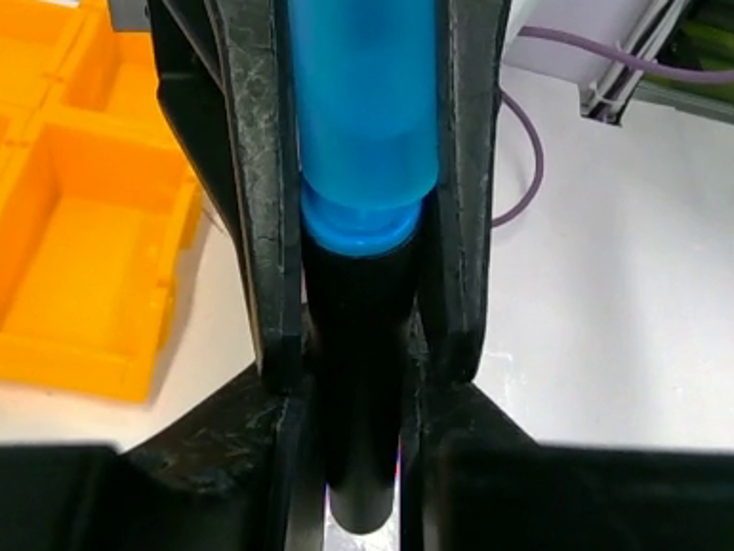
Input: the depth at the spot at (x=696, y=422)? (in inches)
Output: 23.6
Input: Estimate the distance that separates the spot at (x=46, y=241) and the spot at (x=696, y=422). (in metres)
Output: 0.522
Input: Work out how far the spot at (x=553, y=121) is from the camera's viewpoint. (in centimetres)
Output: 77.5
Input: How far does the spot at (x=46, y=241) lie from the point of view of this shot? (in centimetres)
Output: 55.2
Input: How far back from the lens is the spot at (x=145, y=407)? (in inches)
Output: 19.7
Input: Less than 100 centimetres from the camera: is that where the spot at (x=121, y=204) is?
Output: yes
